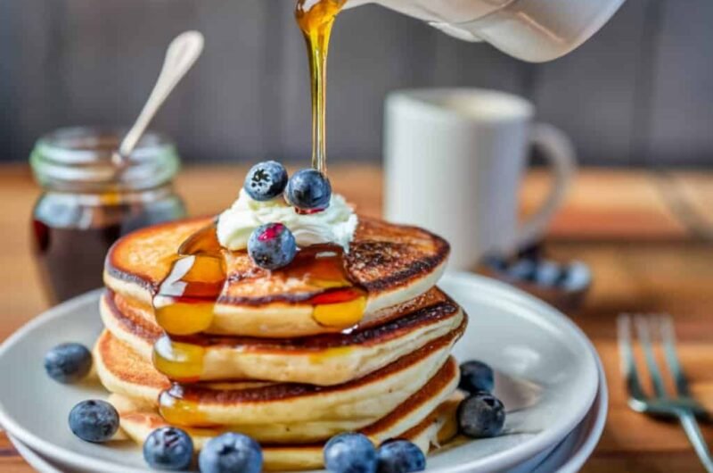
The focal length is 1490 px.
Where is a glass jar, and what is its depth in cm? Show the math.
Pixel: (95, 201)
Edge pixels: (42, 279), (147, 133)
Apparent size = sqrt((147 - 42)^2 + (279 - 133)^2) = 180 px
Physical size ≈ 8.3 cm
Distance = focal length * physical size / apparent size = 1490 * 8.3 / 180 = 68.7 cm
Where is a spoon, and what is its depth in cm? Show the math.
Pixel: (161, 90)
Edge pixels: (117, 169), (197, 31)
Apparent size = sqrt((197 - 117)^2 + (169 - 31)^2) = 160 px
Physical size ≈ 7.4 cm
Distance = focal length * physical size / apparent size = 1490 * 7.4 / 160 = 68.9 cm
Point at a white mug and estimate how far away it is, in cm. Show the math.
Pixel: (468, 169)
Edge pixels: (386, 120), (552, 215)
Apparent size = sqrt((552 - 386)^2 + (215 - 120)^2) = 191 px
Physical size ≈ 9.9 cm
Distance = focal length * physical size / apparent size = 1490 * 9.9 / 191 = 77.2 cm
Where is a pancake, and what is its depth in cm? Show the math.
Pixel: (279, 398)
Edge pixels: (102, 382), (447, 393)
Apparent size = sqrt((447 - 102)^2 + (393 - 382)^2) = 345 px
Physical size ≈ 12.2 cm
Distance = focal length * physical size / apparent size = 1490 * 12.2 / 345 = 52.7 cm
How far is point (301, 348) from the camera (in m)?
0.52
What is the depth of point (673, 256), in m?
0.80
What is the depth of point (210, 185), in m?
0.90
